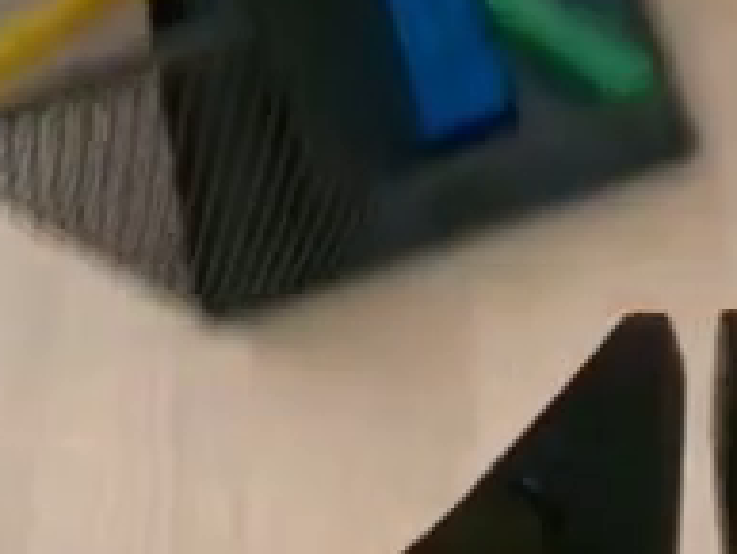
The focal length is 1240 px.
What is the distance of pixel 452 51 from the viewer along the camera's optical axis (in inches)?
10.09

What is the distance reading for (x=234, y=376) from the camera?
26.3 centimetres

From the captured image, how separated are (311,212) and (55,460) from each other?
0.271 ft

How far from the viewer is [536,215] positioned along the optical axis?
0.250 metres

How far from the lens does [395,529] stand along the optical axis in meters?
0.242

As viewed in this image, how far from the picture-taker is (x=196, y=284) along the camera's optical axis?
9.86 inches

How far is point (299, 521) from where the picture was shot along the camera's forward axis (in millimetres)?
250

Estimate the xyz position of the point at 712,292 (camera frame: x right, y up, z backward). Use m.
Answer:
(0.066, -0.003, -0.233)

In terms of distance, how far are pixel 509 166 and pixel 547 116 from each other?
0.013 metres

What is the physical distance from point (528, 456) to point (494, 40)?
0.612 ft

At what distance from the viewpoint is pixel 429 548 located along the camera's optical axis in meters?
0.068

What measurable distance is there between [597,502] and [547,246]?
17.9 cm

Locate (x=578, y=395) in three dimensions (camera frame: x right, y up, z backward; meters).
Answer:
(0.015, -0.008, -0.088)

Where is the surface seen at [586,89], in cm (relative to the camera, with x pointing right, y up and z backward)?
(4.3, 3.7, -23.8)

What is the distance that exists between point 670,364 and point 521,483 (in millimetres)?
25

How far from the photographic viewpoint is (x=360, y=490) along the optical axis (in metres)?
0.247

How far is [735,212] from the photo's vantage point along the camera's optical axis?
23.5 centimetres
